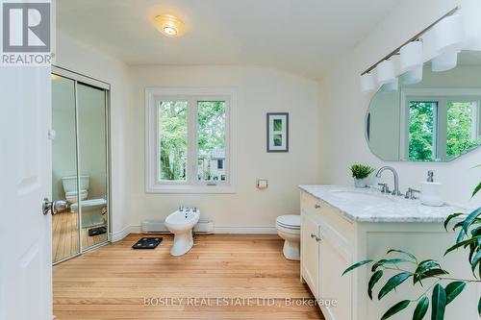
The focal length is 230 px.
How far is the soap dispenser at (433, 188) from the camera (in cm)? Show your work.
Edges: (431, 170), (431, 206)
Physical size ~ 20.2 cm
Size in pixels = 206 - 170 = 36 px
Depth = focal length * physical size / size in pixels = 230 * 20.2 / 36 = 129.1 cm
